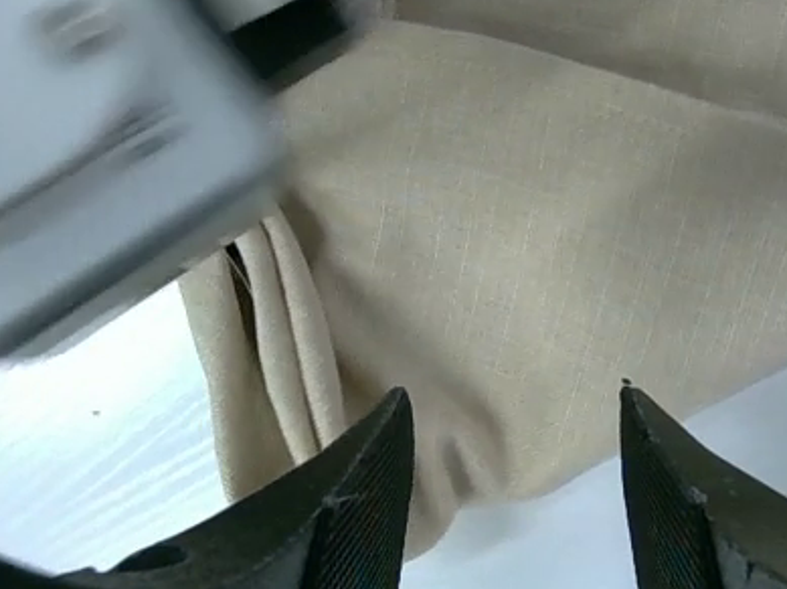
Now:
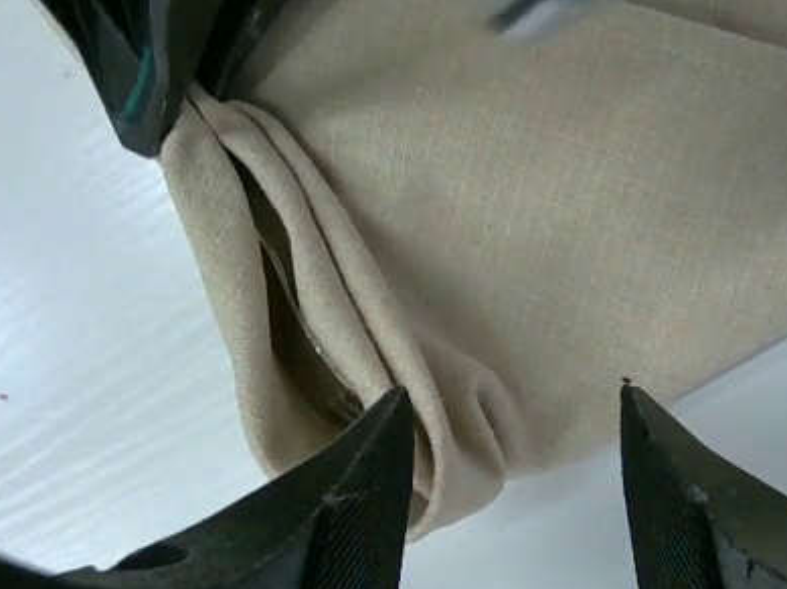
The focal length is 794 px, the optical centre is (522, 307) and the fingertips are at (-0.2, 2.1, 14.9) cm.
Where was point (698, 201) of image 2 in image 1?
[649, 254]
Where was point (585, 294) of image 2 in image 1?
[551, 338]
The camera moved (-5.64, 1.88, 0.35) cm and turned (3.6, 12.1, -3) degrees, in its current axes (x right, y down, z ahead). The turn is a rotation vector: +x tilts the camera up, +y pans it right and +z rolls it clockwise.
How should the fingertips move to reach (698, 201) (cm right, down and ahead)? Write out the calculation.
Same point in image 1: (649, 254)
Lens distortion: small
Without the rotation = (649, 254) rotated by (-3.6, -12.1, 3) degrees = (481, 307)
Disparity in x = 481 - 698 = -217 px
Pixels from centre = 481 - 522 = -41 px
Depth = (focal length · move right - pixels from centre · move ahead) / disparity = (794 · (-5.64) - (-41) · 0.35) / (-217) = (-4478.16 - (-14.35)) / (-217) = -4463.81 / (-217) = 20.6 cm
Right of the camera = (x - centre x) · depth / focal length = (698 - 522) · 20.6 / 794 = 4.6 cm
Down from the camera = (y - centre y) · depth / focal length = (201 - 307) · 20.6 / 794 = -2.8 cm
Offset = (right, down, depth) - fingertips = (4.6, -2.8, 20.6) - (-0.2, 2.1, 14.9) = (4.8, -4.9, 5.7) cm
If I closed now, would that point be between the fingertips? no
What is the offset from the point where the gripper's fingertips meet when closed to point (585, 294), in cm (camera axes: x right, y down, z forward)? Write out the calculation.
Same point in image 1: (551, 338)
Lens distortion: small
Without the rotation = (551, 338) rotated by (-3.6, -12.1, 3) degrees = (379, 386)
Disparity in x = 379 - 585 = -206 px
Pixels from centre = 379 - 522 = -143 px
Depth = (focal length · move right - pixels from centre · move ahead) / disparity = (794 · (-5.64) - (-143) · 0.35) / (-206) = (-4478.16 - (-50.05)) / (-206) = -4428.11 / (-206) = 21.5 cm
Right of the camera = (x - centre x) · depth / focal length = (585 - 522) · 21.5 / 794 = 1.7 cm
Down from the camera = (y - centre y) · depth / focal length = (294 - 307) · 21.5 / 794 = -0.4 cm
Offset = (right, down, depth) - fingertips = (1.7, -0.4, 21.5) - (-0.2, 2.1, 14.9) = (1.9, -2.5, 6.6) cm
If I closed now, would that point be between the fingertips? no
